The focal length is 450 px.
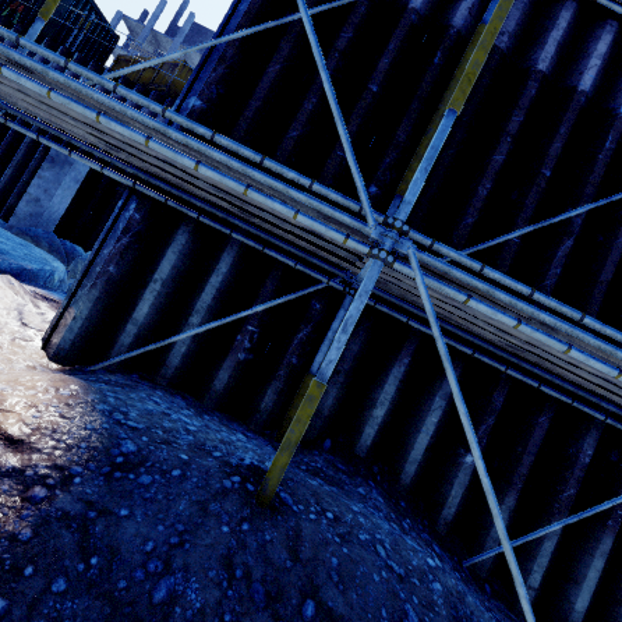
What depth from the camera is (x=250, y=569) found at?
2261 millimetres

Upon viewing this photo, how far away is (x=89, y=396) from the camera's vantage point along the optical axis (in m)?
3.02

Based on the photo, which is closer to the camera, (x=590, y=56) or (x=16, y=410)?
(x=16, y=410)

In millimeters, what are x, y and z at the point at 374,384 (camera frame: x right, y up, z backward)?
(634, -729, -4420)

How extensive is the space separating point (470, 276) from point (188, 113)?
11.1 ft

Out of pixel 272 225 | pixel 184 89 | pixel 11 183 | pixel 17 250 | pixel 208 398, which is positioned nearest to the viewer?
pixel 272 225

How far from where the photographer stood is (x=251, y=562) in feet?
7.53

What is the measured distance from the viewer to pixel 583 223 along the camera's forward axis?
4639 millimetres

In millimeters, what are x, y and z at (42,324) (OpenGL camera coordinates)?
(-2985, -150, -4970)

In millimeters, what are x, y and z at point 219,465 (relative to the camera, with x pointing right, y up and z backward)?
(-571, -969, -2791)

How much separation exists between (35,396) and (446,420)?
11.6 ft

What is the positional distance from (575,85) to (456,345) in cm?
312

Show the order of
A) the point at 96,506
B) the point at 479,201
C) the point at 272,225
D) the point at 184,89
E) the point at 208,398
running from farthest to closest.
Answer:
the point at 184,89 > the point at 479,201 > the point at 208,398 > the point at 272,225 > the point at 96,506

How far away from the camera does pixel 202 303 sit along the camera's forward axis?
4369 mm

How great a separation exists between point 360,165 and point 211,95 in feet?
5.56

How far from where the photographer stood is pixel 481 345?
4288 millimetres

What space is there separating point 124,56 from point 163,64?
7.27 feet

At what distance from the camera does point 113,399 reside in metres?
3.12

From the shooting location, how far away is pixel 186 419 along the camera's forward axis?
335 centimetres

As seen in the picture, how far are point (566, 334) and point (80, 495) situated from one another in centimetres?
306

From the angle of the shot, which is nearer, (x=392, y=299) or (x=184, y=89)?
(x=392, y=299)

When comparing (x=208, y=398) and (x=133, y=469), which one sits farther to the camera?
(x=208, y=398)

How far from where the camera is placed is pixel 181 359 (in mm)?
4320
